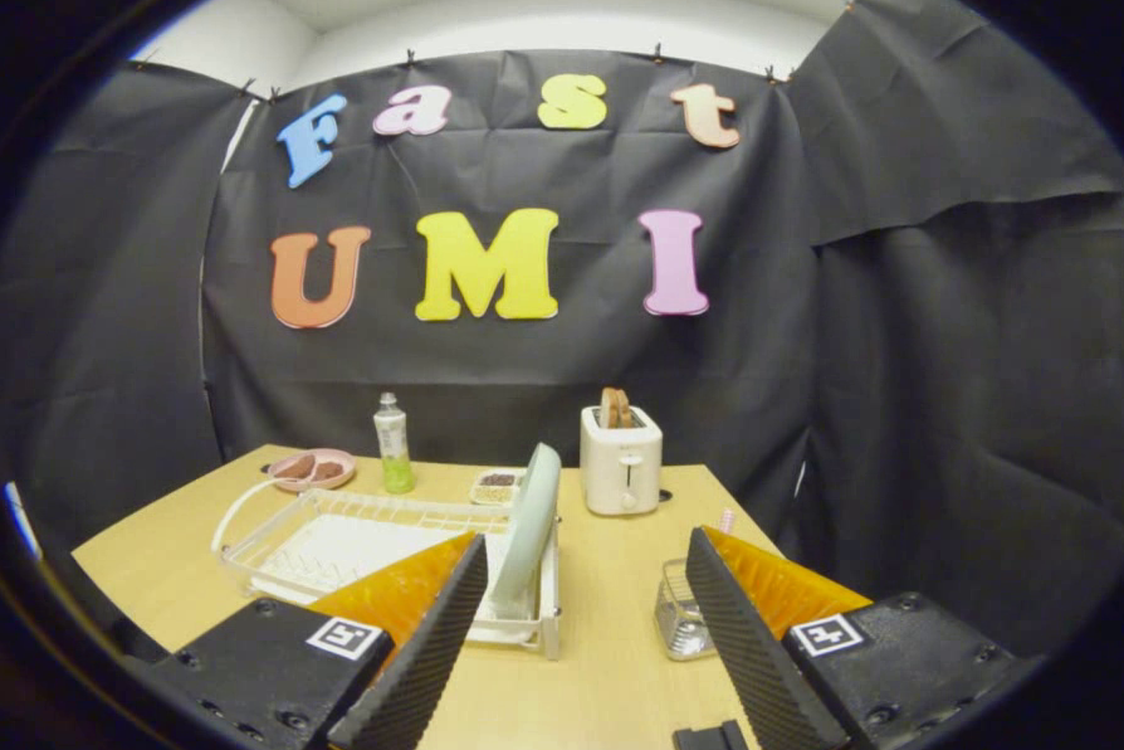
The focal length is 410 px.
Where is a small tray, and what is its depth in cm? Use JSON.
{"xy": [497, 488], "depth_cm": 71.9}
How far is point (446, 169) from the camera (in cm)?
85.3
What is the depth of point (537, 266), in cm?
91.8
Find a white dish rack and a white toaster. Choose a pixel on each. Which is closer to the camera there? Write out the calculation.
White dish rack: pixel (365, 534), depth ≈ 48.7 cm
White toaster: pixel (620, 458), depth ≈ 62.8 cm
Depths: 48.7 < 62.8
Answer: white dish rack
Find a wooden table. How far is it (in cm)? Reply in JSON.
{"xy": [578, 671], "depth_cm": 28.3}
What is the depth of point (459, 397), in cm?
93.2
